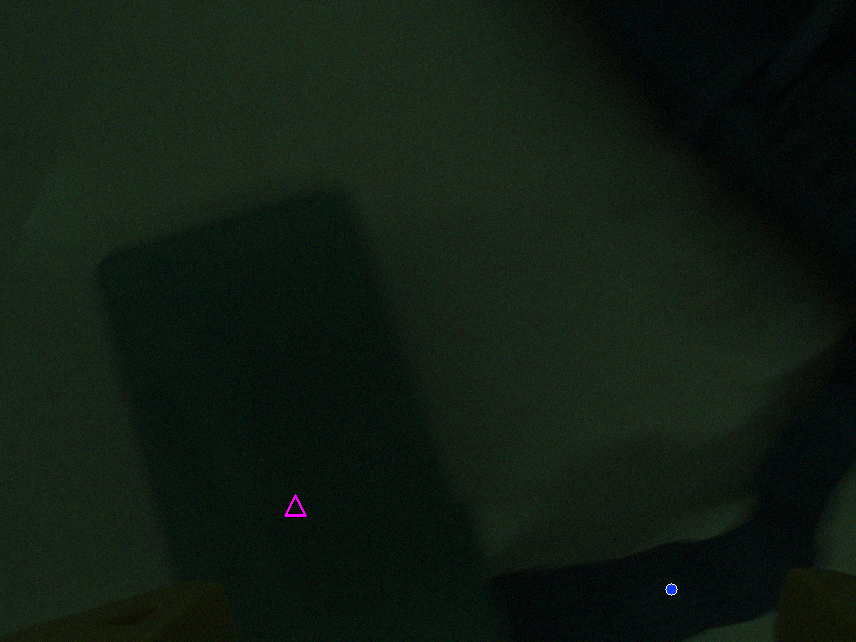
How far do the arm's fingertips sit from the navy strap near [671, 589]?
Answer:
approx. 0.094 m
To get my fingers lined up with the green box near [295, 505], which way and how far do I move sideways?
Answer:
left by 0.049 m
